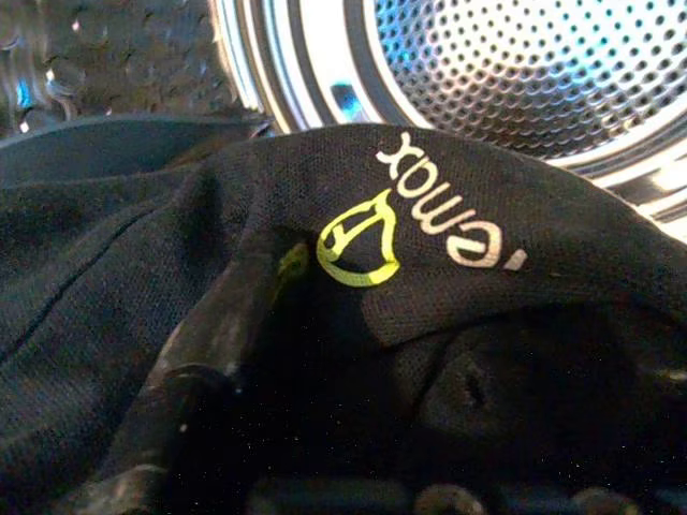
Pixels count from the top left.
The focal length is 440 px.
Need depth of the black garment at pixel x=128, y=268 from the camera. 87 mm
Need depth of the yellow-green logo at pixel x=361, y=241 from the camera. 90 mm
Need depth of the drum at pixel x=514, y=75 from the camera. 415 mm
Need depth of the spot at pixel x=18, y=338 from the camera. 81 mm
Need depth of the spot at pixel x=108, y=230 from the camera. 99 mm
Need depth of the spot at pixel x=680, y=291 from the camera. 62 mm
